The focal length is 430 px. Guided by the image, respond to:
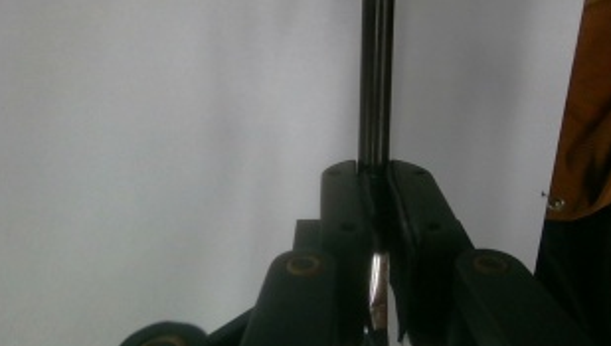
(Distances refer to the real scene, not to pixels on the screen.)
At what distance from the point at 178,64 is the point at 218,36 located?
18 mm

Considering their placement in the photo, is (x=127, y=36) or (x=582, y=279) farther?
(x=582, y=279)

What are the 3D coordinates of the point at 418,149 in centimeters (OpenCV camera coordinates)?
(4.4, -0.9, 16.4)

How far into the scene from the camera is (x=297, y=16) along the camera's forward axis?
0.166 m

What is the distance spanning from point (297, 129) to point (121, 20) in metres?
0.076

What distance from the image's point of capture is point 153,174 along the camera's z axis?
0.158 meters

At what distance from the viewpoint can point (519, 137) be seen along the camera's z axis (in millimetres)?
166

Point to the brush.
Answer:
(378, 82)

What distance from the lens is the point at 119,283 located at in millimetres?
155

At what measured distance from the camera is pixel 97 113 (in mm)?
159

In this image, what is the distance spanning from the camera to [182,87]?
0.161m

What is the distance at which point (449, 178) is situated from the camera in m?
0.164

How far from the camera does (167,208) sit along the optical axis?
158 mm

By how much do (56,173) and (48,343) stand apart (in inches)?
2.29

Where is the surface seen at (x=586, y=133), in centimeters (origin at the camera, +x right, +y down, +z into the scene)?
(15.6, -2.2, 22.7)

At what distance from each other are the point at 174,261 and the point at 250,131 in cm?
5.4

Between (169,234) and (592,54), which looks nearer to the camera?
(169,234)

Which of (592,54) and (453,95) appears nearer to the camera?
(453,95)
